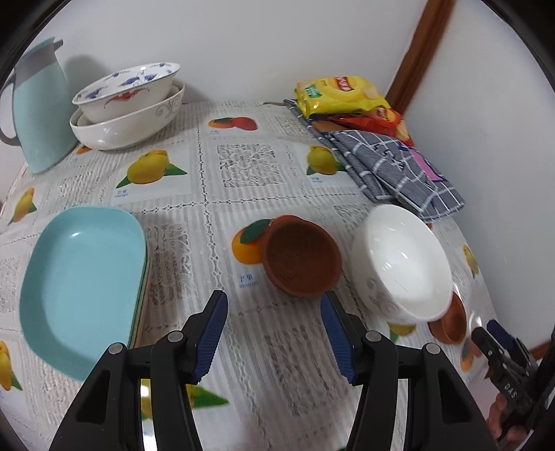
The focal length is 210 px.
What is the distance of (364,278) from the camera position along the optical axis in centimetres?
16.1

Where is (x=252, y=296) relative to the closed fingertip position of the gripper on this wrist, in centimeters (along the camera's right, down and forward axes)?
(-1.8, 1.1, 4.6)

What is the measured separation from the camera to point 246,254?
19.4cm

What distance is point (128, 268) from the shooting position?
0.147 meters

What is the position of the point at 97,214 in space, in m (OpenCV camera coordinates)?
(-0.158, -0.024, 0.142)

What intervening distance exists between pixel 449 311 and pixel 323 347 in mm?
187

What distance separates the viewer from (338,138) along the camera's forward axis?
292 mm

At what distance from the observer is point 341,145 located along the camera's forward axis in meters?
0.297

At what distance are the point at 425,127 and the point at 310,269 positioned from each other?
1.946 ft

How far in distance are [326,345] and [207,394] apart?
10.7 cm

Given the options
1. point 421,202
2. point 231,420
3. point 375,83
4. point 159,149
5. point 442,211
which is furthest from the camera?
point 375,83

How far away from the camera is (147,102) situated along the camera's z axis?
20.2cm

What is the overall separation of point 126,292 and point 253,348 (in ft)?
0.370

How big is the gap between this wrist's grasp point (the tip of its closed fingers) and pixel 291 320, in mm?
55

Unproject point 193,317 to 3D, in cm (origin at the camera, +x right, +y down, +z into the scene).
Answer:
(-3.7, 3.5, 8.8)

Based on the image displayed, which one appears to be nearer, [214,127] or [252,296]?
[252,296]

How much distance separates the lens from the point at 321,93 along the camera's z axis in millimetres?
327

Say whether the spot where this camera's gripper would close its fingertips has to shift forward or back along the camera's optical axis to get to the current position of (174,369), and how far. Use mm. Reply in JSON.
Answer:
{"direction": "back", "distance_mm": 74}

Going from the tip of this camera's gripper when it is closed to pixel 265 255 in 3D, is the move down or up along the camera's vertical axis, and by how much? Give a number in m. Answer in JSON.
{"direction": "up", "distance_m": 0.024}

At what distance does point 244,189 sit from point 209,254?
9.2 cm

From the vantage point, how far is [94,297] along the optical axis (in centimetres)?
12.9

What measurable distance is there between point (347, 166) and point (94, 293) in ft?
1.160

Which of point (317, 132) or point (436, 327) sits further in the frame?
point (317, 132)

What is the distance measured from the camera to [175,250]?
0.590 feet

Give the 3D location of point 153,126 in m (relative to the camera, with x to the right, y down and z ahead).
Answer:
(-0.161, -0.154, 0.222)

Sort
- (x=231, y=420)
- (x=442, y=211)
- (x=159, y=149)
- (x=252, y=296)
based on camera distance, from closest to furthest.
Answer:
(x=231, y=420) < (x=252, y=296) < (x=159, y=149) < (x=442, y=211)
